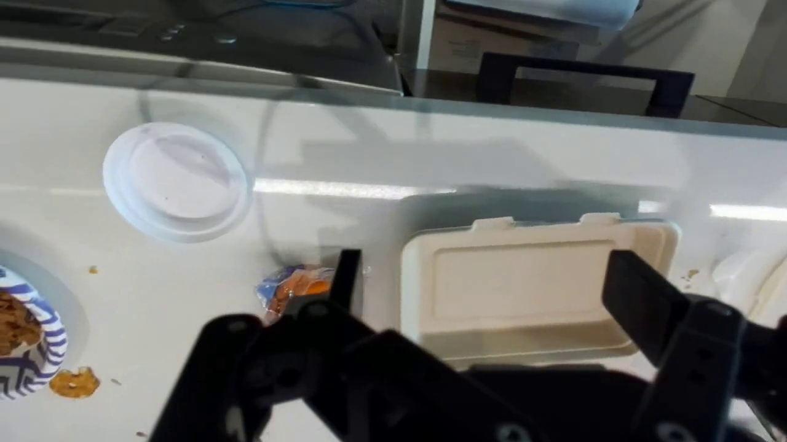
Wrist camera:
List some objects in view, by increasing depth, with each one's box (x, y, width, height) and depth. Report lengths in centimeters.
white plastic lid: [103, 122, 148, 120], 32.7 cm
orange snack packet: [256, 265, 78, 60], 35.1 cm
blue patterned paper bowl: [0, 266, 68, 134], 36.9 cm
brown food piece: [0, 291, 42, 66], 37.0 cm
white plastic lid: [401, 214, 278, 148], 39.9 cm
brown food piece: [49, 367, 51, 31], 41.5 cm
cardboard box: [428, 17, 151, 63], 63.0 cm

